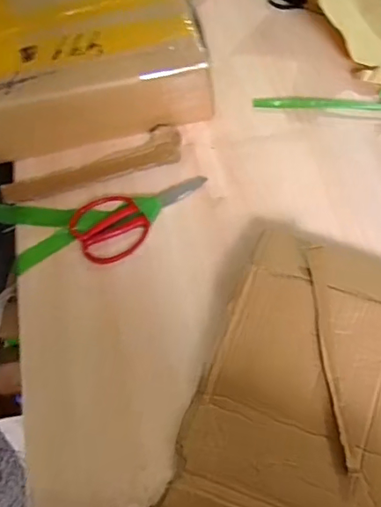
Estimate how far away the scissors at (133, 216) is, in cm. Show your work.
Opposite edges: (79, 249), (206, 178)
True size across the line of sight ≈ 19.5 cm
Apparent size = √((206 − 79)² + (249 − 178)²) = 145 px
Focal length ≈ 520 px
Depth = focal length × true size / apparent size = 520 × 19.5 / 145 = 69.9 cm
